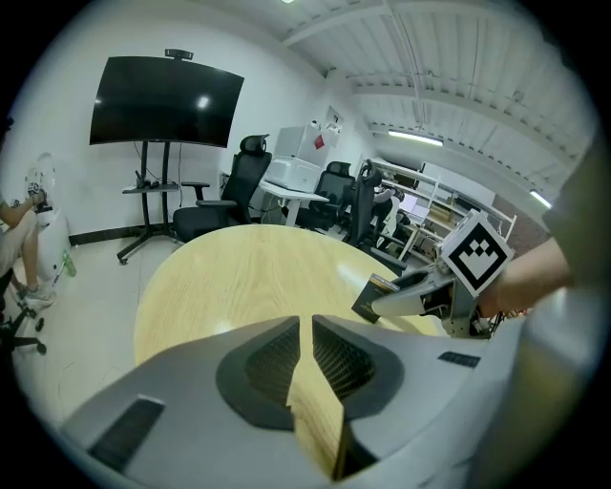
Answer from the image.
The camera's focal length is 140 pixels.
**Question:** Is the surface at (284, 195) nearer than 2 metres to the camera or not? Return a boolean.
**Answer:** True

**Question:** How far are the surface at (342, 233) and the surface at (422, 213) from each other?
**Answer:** 2.28 metres.

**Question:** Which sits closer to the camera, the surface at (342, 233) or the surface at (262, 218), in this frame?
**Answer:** The surface at (262, 218).

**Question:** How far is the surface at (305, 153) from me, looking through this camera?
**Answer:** 2.01 metres.

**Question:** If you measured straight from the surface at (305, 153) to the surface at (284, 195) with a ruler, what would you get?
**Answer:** 1.42 metres.

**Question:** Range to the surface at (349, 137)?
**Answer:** 3.50 metres.

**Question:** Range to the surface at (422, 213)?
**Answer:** 3.16 metres.

